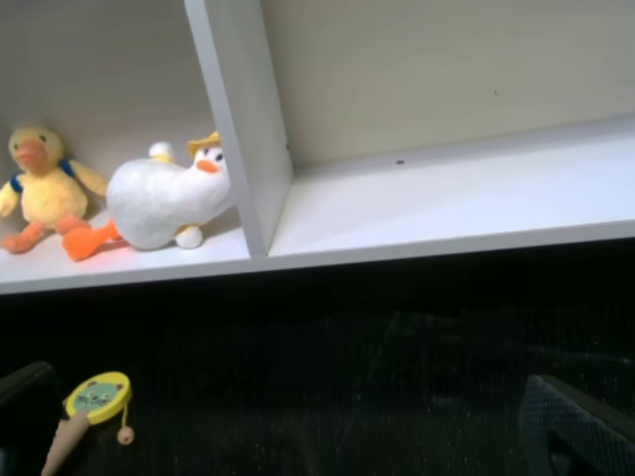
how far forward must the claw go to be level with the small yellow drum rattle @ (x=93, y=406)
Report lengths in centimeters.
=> approximately 12.2 cm
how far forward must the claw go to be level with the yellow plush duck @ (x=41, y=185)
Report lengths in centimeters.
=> approximately 30.0 cm
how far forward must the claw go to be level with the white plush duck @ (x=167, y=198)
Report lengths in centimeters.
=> approximately 22.8 cm
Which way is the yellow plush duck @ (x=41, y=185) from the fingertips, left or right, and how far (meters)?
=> 0.243 m to the left
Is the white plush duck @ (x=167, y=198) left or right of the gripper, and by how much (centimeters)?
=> 9.4 cm to the left
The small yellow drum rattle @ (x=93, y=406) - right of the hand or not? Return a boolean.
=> false
